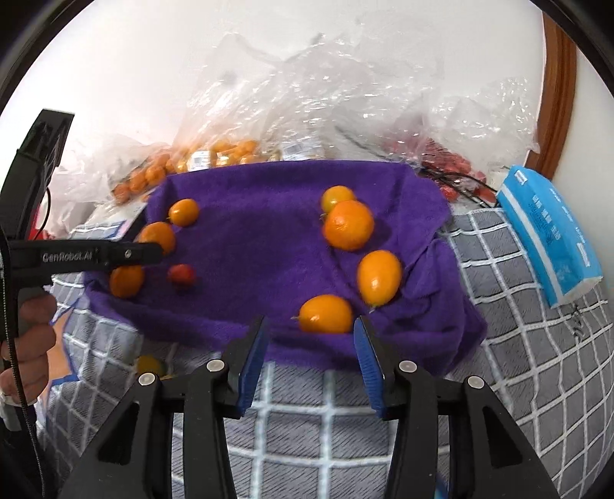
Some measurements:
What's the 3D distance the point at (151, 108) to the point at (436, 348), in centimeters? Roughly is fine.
About 58 cm
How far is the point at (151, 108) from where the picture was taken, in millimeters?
About 323 mm
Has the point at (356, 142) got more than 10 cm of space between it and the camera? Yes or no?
Yes
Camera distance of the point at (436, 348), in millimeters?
About 117 mm
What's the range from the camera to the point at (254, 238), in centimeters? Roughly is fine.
About 23 cm
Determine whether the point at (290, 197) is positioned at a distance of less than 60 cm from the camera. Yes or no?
Yes
